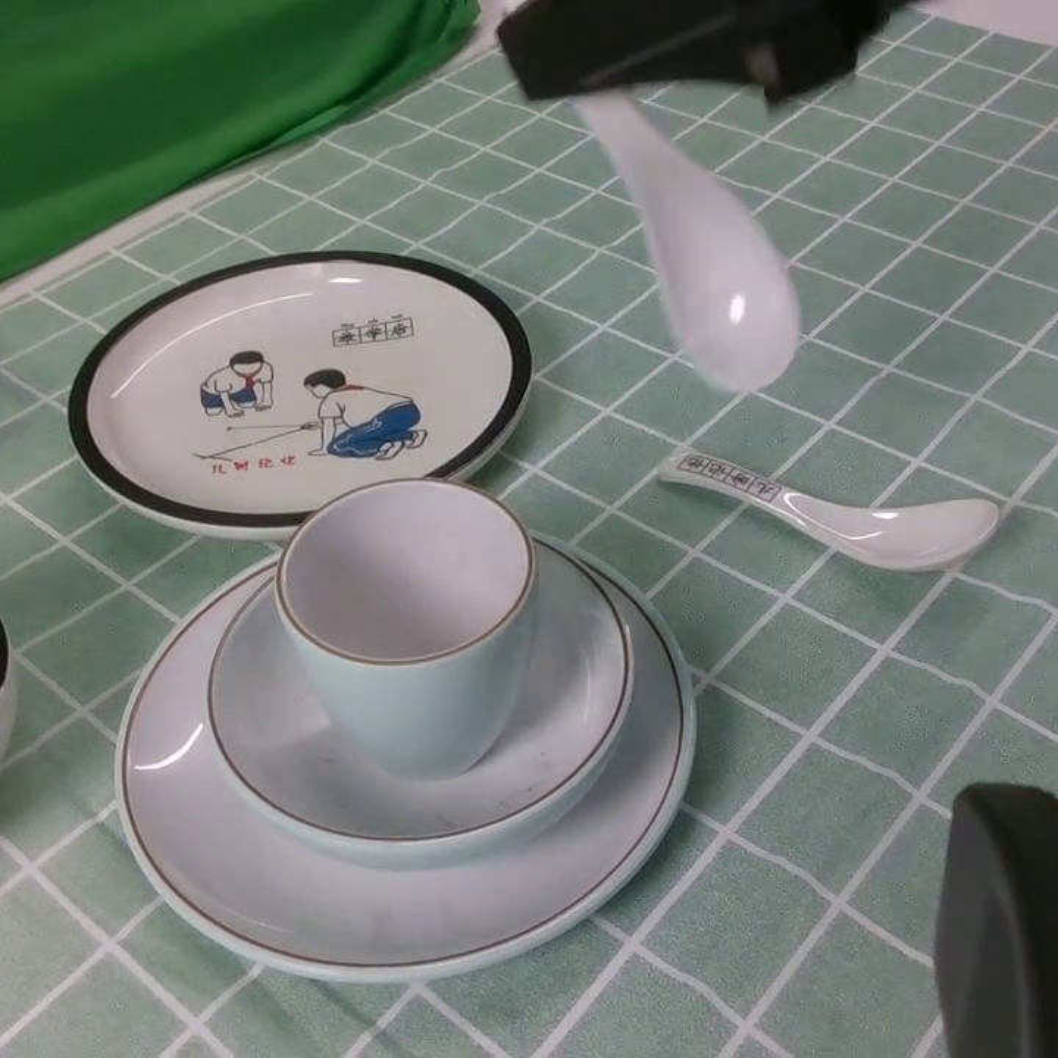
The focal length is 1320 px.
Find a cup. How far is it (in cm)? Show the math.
Pixel: (407, 560)
Edges: (405, 479), (405, 776)
Size in pixels = 776 − 479 = 297 px
True size ≈ 8.8 cm
Depth = focal length × true size ÷ size in pixels = 1320 × 8.8 ÷ 297 = 39.1 cm
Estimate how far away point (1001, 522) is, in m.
0.501
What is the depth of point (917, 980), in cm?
37.1
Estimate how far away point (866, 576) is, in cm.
48.4
